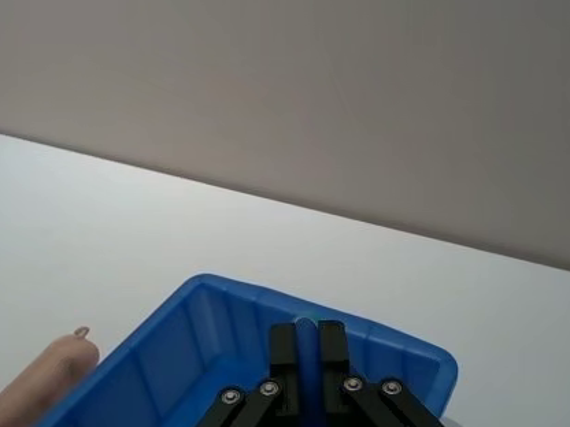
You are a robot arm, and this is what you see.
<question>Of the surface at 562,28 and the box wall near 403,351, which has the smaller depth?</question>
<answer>The box wall near 403,351.</answer>
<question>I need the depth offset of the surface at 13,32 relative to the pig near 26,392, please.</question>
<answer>31.7 cm.</answer>
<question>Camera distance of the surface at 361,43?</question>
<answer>42.8 cm.</answer>
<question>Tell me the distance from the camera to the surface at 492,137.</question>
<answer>41.0 cm.</answer>
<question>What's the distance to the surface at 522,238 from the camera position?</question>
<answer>44.0 cm.</answer>
